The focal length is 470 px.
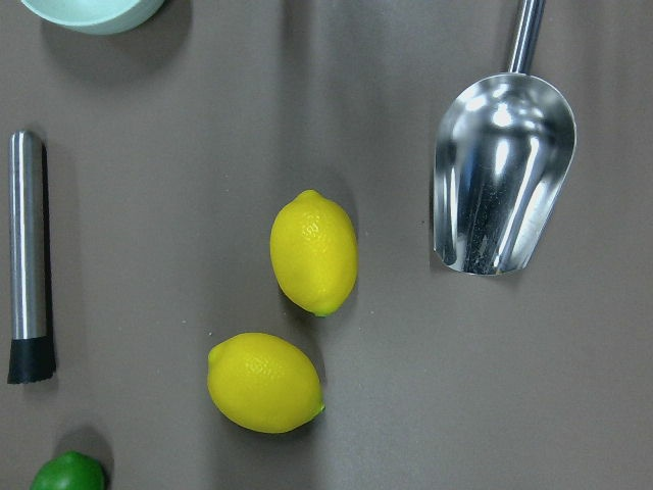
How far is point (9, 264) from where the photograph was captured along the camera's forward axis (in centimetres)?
40.5

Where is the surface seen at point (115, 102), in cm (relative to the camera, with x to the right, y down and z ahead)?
(-18.1, -12.0, 40.3)

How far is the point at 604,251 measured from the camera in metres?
0.367

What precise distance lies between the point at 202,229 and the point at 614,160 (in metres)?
0.333

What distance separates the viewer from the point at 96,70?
0.405 metres

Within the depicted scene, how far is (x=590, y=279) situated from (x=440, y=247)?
0.119 meters

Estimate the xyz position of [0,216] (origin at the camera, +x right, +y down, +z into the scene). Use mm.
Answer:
(-284, -23, 408)

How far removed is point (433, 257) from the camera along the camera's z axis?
378mm

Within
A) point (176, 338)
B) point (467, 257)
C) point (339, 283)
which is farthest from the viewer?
point (176, 338)

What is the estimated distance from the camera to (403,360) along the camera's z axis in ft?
1.240

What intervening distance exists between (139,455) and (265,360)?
0.523ft

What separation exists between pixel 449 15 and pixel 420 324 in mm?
250

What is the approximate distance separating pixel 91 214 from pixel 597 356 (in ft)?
1.403

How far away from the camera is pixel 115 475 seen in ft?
1.293

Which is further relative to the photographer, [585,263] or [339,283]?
[585,263]

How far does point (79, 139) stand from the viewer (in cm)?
40.4

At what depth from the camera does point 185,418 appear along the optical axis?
39.1cm

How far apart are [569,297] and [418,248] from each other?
12.2 cm

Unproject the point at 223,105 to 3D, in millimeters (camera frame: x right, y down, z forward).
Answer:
(-87, -116, 395)

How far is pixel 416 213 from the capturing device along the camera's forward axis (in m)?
0.380

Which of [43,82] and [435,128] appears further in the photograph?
[43,82]

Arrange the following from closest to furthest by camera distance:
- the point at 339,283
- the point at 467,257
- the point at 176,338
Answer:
the point at 339,283 → the point at 467,257 → the point at 176,338
